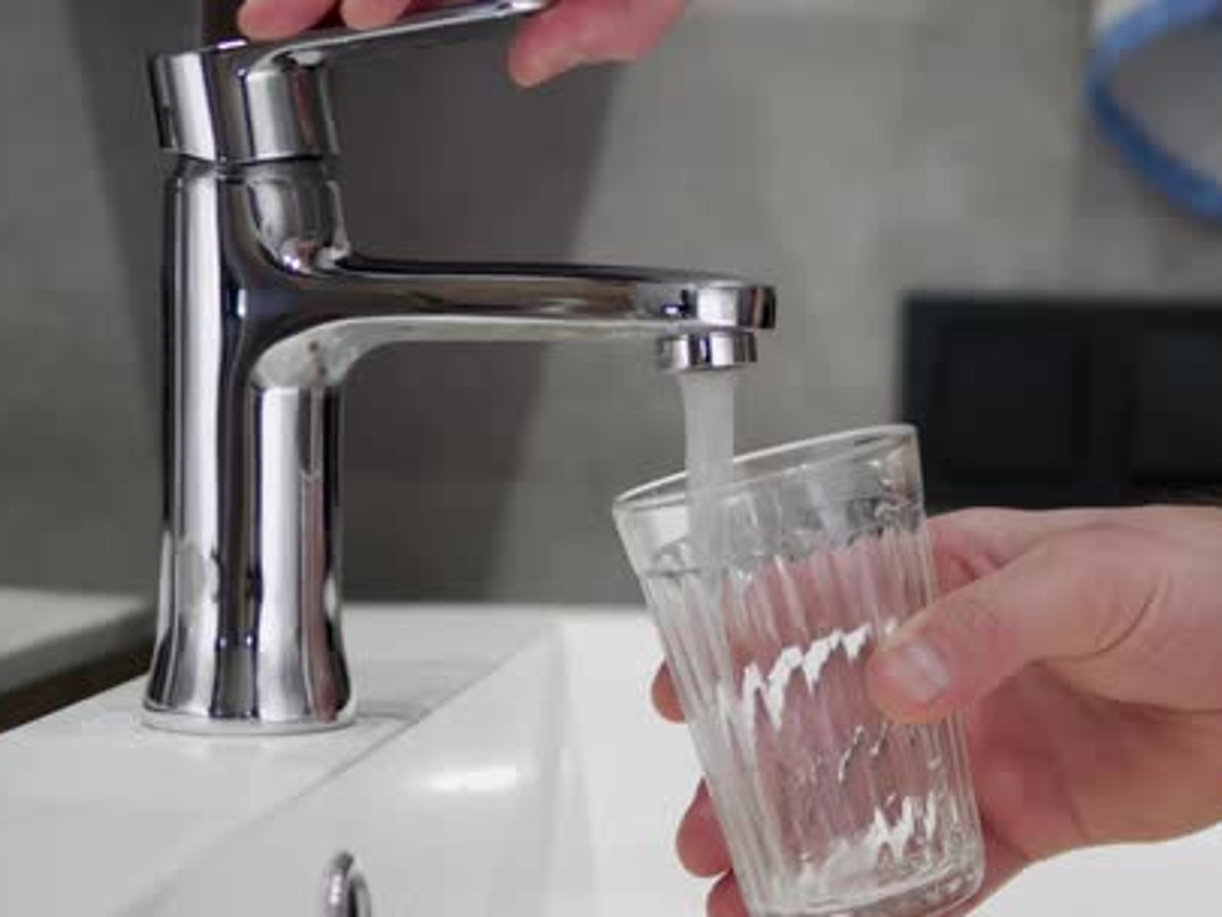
Out of the dark rectangular object in background and the clear drinking glass, which is closer in?
The clear drinking glass.
In this image, which is closer: the spot at (1087, 285) or the faucet base?
The faucet base.
What is the distance between the dark rectangular object in background at (1169, 393) and the clear drinking glass at (807, 686), measured point to point?
63.4 centimetres.
Need depth of the spot at (532, 43) from the camera.
81.4 centimetres.
The spot at (276, 104): less than 30 centimetres from camera? (yes/no)
No.
What's the range from the camera to the spot at (236, 737)?
81.2 centimetres.
I'm wondering how far the faucet base at (236, 722) is from the spot at (532, 43).
17.7 centimetres.
